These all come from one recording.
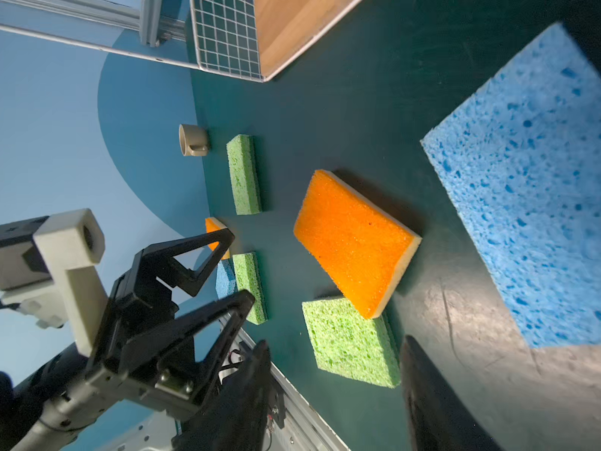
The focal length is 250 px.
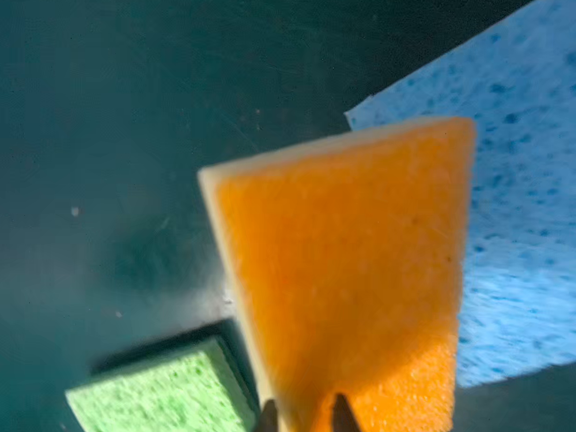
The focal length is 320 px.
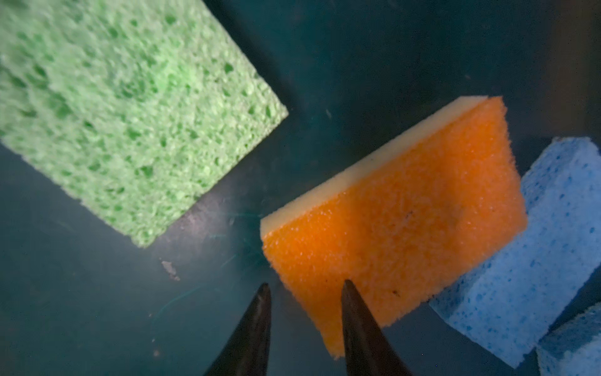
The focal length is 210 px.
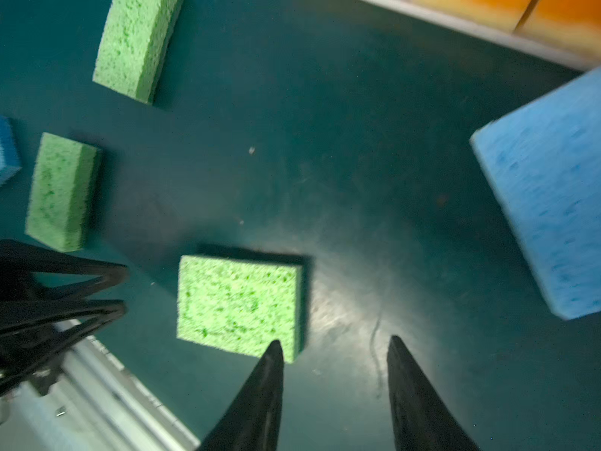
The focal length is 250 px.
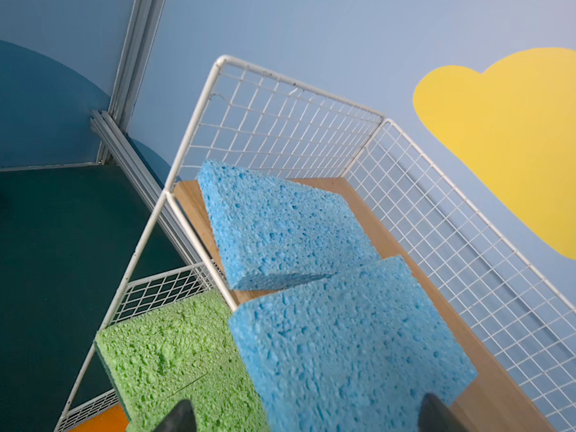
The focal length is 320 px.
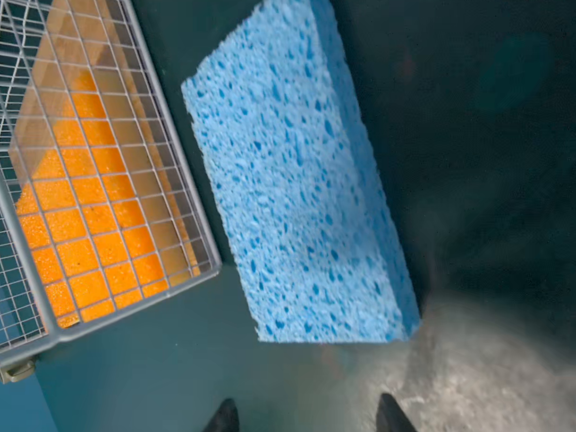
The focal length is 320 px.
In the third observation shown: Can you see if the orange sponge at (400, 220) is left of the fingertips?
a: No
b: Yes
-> a: No
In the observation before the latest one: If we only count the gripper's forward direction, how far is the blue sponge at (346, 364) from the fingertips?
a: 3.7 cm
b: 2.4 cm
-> a: 3.7 cm
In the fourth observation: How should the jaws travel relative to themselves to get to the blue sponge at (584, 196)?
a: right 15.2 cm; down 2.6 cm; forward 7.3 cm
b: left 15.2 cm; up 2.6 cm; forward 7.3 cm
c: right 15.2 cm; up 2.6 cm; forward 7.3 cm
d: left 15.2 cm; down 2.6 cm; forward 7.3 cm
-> c: right 15.2 cm; up 2.6 cm; forward 7.3 cm
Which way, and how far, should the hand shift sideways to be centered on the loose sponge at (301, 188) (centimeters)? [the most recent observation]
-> right 0.2 cm
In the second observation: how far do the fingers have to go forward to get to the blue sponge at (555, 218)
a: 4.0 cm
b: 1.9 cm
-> a: 4.0 cm
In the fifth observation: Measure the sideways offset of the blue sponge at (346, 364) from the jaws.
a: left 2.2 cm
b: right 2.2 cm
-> b: right 2.2 cm
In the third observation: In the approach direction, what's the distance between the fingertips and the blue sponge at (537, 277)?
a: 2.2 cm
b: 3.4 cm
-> a: 2.2 cm
